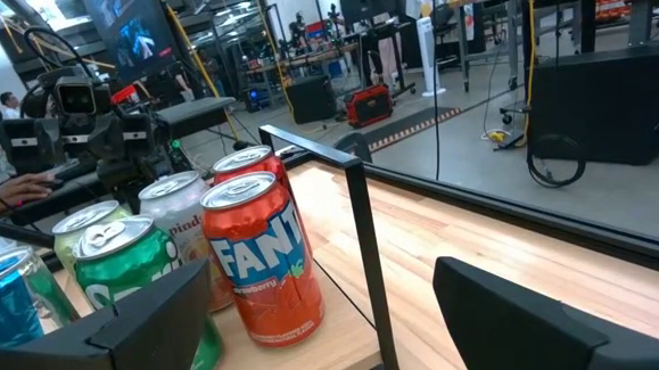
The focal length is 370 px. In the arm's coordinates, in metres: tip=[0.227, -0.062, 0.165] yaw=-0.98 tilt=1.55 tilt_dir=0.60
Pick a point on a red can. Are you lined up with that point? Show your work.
Red can: at (253, 227)
Where the gripper would land, going straight down: below the picture
Offset right in the picture ≈ -0.046 m
Offset up in the picture ≈ 0.119 m
Picture right, in the arm's axes = (cos(yaw), sin(yaw)) = (cos(-0.98), sin(-0.98)) = (0.557, -0.830)
Picture up, in the arm's axes = (-sin(yaw), cos(yaw)) = (0.830, 0.557)
Move = offset right · picture right + offset up · picture up = -0.046 · (0.557, -0.830) + 0.119 · (0.830, 0.557) = (0.073, 0.104) m
Goal = tip + move = (0.227, -0.062) + (0.073, 0.104) = (0.300, 0.042) m
Distance to move = √(0.073² + 0.104²) = 0.127 m
Lined up (within 0.02 m)? 0.127 ≥ 0.02, so no
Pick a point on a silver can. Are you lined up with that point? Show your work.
Silver can: at (170, 198)
Where the gripper would land, going straight down: below the picture
Offset right in the picture ≈ -0.121 m
Offset up in the picture ≈ 0.192 m
Picture right, in the arm's axes = (cos(yaw), sin(yaw)) = (cos(-0.98), sin(-0.98)) = (0.557, -0.830)
Picture up, in the arm's axes = (-sin(yaw), cos(yaw)) = (0.830, 0.557)
Move = offset right · picture right + offset up · picture up = -0.121 · (0.557, -0.830) + 0.192 · (0.830, 0.557) = (0.092, 0.207) m
Goal = tip + move = (0.227, -0.062) + (0.092, 0.207) = (0.319, 0.145) m
Distance to move = √(0.092² + 0.207²) = 0.227 m
Lined up (within 0.02 m)? 0.227 ≥ 0.02, so no
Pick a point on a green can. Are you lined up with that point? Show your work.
Green can: at (124, 252)
Where the gripper would land, going straight down: below the picture
Offset right in the picture ≈ -0.121 m
Offset up in the picture ≈ 0.101 m
Picture right, in the arm's axes = (cos(yaw), sin(yaw)) = (cos(-0.98), sin(-0.98)) = (0.557, -0.830)
Picture up, in the arm's axes = (-sin(yaw), cos(yaw)) = (0.830, 0.557)
Move = offset right · picture right + offset up · picture up = -0.121 · (0.557, -0.830) + 0.101 · (0.830, 0.557) = (0.016, 0.157) m
Goal = tip + move = (0.227, -0.062) + (0.016, 0.157) = (0.243, 0.095) m
Distance to move = √(0.016² + 0.157²) = 0.158 m
Lined up (within 0.02 m)? 0.158 ≥ 0.02, so no
